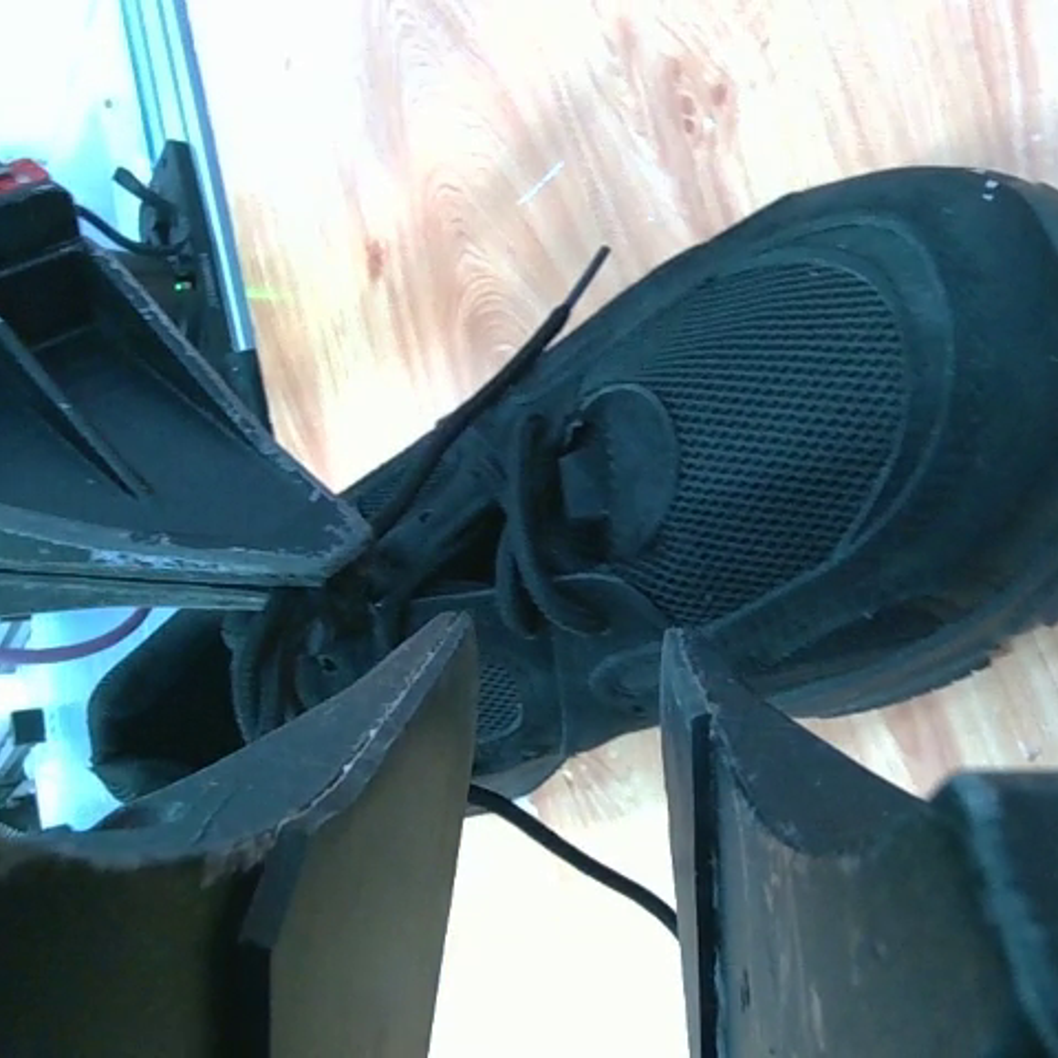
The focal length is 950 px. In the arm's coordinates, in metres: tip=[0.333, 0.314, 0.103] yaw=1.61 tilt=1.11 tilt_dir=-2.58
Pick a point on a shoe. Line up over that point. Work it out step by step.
Shoe: pixel (810, 463)
Spot straight below the gripper: (637, 630)
Offset right in the image ≈ 0.030 m
Offset up in the image ≈ 0.027 m
Image right, in the arm's axes = (cos(yaw), sin(yaw)) = (cos(1.61), sin(1.61)) = (-0.039, 0.999)
Image up, in the arm's axes = (-sin(yaw), cos(yaw)) = (-0.999, -0.039)
Move = offset right · image right + offset up · image up = 0.030 · (-0.039, 0.999) + 0.027 · (-0.999, -0.039) = (-0.028, 0.029) m
Target = tip + move = (0.333, 0.314) + (-0.028, 0.029) = (0.305, 0.343) m
Distance to move = √((-0.028)² + 0.029²) = 0.040 m
Lined up before the move (within 0.02 m)? 0.040 ≥ 0.02, so no
